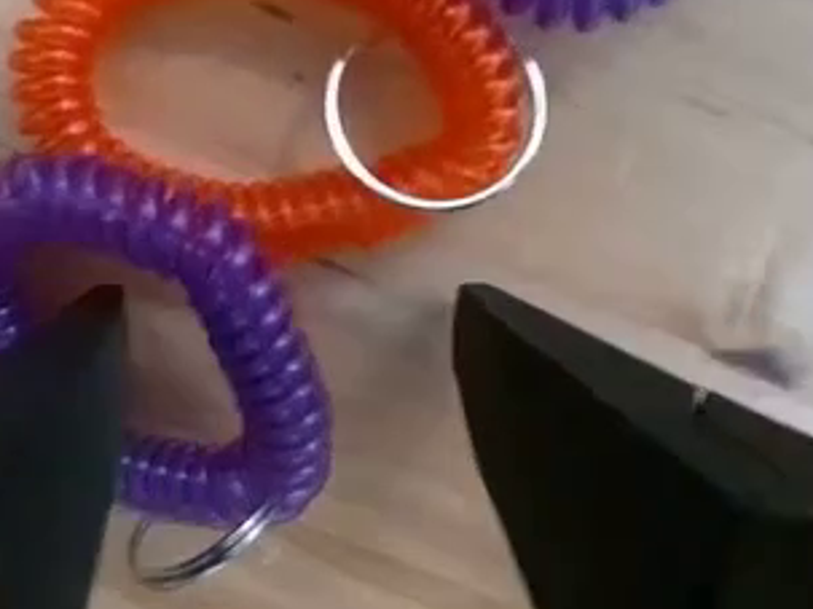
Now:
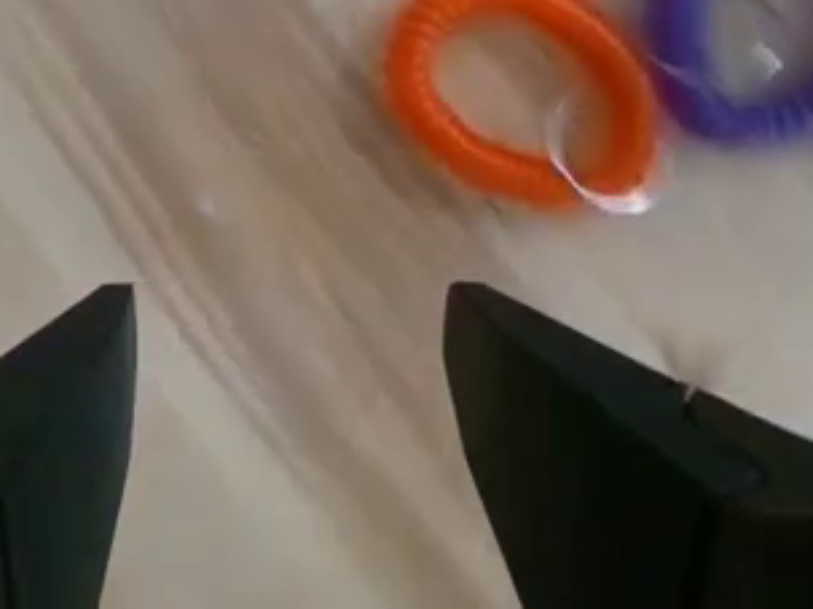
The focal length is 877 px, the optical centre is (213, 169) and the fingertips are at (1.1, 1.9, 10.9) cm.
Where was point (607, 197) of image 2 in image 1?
[467, 192]
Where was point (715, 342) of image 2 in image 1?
[745, 289]
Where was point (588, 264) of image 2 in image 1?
[511, 265]
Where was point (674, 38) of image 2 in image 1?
out of view
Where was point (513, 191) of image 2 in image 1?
[322, 247]
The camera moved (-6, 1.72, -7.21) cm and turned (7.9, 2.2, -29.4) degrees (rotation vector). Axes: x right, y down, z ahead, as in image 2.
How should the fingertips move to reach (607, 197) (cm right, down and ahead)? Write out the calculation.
Same point in image 1: (467, 192)
Lens distortion: small
Without the rotation = (467, 192) rotated by (-7.9, -2.2, 29.4) degrees = (363, 424)
Shift in x = 363 - 607 = -244 px
Pixels from centre = 363 - 213 = 150 px
Depth = (focal length * move right - pixels from centre * move ahead) / shift = (877 * (-6) - 150 * (-7.21)) / (-244) = (-5262 - (-1081.5)) / (-244) = -4180.5 / (-244) = 17.1 cm
Right of the camera = (x - centre x) * depth / focal length = (607 - 213) * 17.1 / 877 = 7.7 cm
Down from the camera = (y - centre y) * depth / focal length = (197 - 169) * 17.1 / 877 = 0.5 cm
Offset = (right, down, depth) - fingertips = (7.7, 0.5, 17.1) - (1.1, 1.9, 10.9) = (6.6, -1.4, 6.2) cm
Between the fingers? no
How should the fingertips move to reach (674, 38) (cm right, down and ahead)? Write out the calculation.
Same point in image 1: out of view, so can't triangulate
Depth by eye ≈ 16.8 cm
Right of the camera = (x - centre x) * depth / focal length = (674 - 213) * 16.8 / 877 = 8.8 cm
Down from the camera = (y - centre y) * depth / focal length = (38 - 169) * 16.8 / 877 = -2.5 cm
Offset = (right, down, depth) - fingertips = (8.8, -2.5, 16.8) - (1.1, 1.9, 10.9) = (7.7, -4.4, 5.9) cm
Between the fingers? no
